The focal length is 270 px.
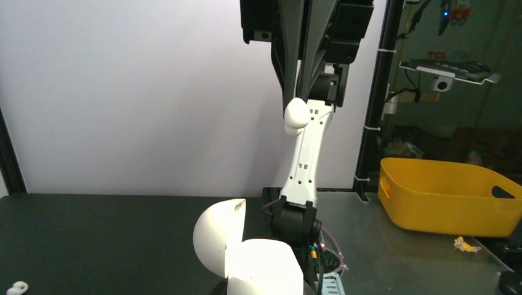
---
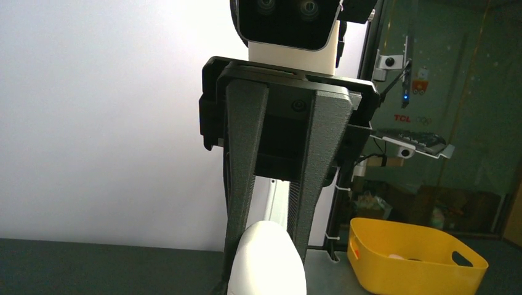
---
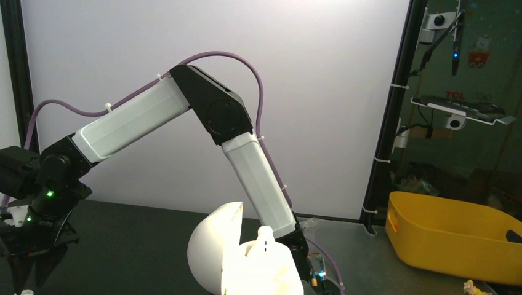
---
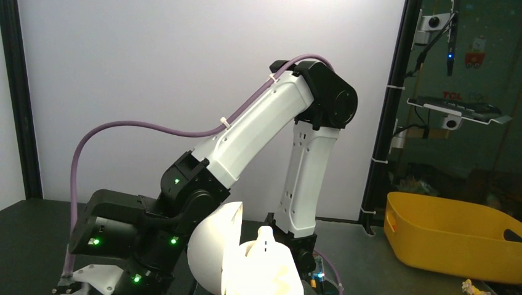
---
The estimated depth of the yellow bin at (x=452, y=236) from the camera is 578 mm.
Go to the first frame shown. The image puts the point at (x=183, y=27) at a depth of 657 mm.
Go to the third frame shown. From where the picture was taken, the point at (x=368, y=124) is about 754 mm away.
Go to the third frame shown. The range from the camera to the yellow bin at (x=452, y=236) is 576 mm.
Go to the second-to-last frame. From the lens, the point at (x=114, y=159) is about 792 mm away.
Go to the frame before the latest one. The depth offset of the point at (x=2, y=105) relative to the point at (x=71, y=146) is 315 mm.
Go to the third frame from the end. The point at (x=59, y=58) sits 650 mm from the camera.
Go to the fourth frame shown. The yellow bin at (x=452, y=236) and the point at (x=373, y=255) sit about 181 mm from each other.
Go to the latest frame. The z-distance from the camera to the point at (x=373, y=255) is 672 mm.
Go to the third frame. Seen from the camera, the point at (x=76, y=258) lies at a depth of 549 mm.
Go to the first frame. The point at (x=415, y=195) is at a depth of 602 mm.
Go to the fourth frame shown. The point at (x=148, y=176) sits 801 mm from the camera.
